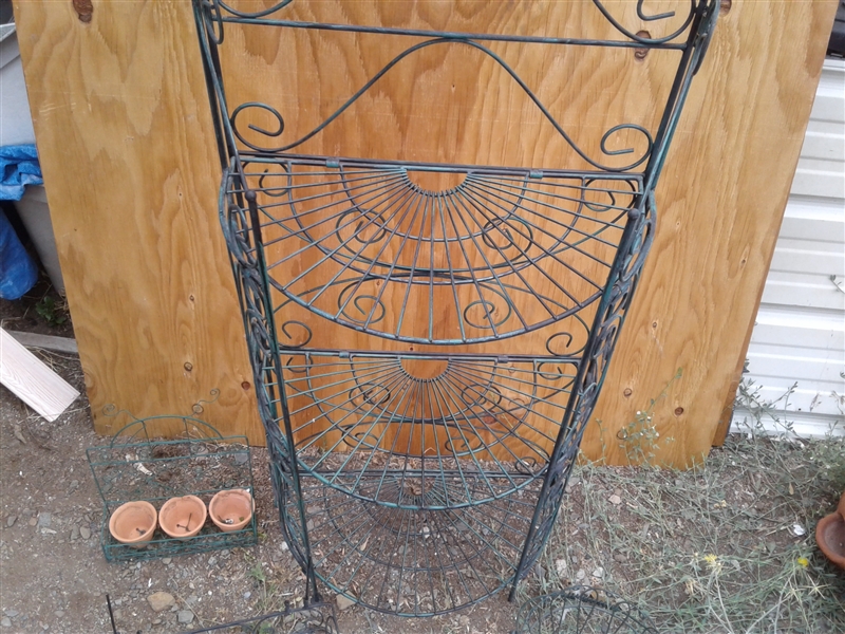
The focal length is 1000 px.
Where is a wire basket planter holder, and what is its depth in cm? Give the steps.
Location: (170, 480)
Edge pixels: (94, 478), (250, 484)
Size in pixels = sqrt((250 - 94)^2 + (484 - 478)^2) = 156 px
True size: about 30.0 cm
Depth = focal length * true size / size in pixels = 1000 * 30.0 / 156 = 192.3 cm
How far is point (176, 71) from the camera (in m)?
1.629
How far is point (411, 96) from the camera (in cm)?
162.1
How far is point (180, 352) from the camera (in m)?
1.869
